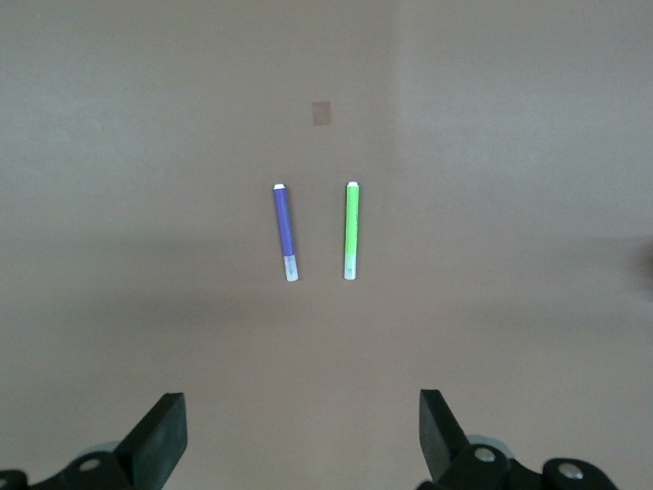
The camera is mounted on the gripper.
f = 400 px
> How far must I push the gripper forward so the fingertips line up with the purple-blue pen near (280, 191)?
37.3 centimetres.
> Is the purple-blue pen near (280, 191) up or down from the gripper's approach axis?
You'd move up.
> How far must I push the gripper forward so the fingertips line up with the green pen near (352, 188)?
37.3 centimetres.
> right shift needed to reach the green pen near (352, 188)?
yep
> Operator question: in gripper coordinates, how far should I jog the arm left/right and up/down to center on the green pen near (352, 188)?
Shift 4.0 centimetres right and 11.1 centimetres up.
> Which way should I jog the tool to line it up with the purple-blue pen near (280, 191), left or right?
Confirmed: left.
